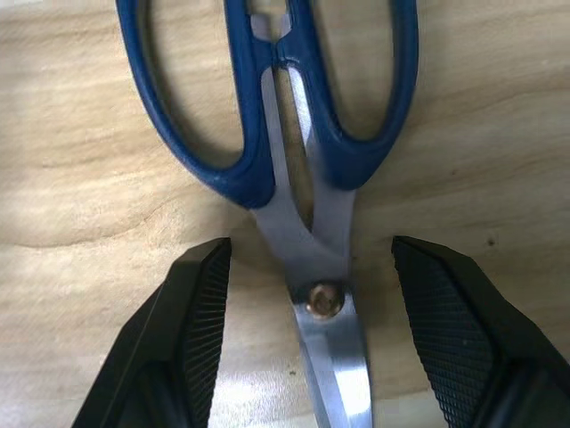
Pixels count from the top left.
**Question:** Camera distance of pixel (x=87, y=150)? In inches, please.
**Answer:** It's 4.1 inches away.

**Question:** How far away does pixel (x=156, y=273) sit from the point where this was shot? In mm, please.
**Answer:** Maybe 107 millimeters.

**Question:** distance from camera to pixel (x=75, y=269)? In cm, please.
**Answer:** I'd estimate 10.8 centimeters.

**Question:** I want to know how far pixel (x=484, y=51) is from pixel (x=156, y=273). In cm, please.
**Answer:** It comes to 11.8 centimeters.

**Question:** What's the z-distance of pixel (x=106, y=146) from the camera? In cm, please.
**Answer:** 10.4 centimeters.

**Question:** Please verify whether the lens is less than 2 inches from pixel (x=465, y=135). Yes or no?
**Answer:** No.

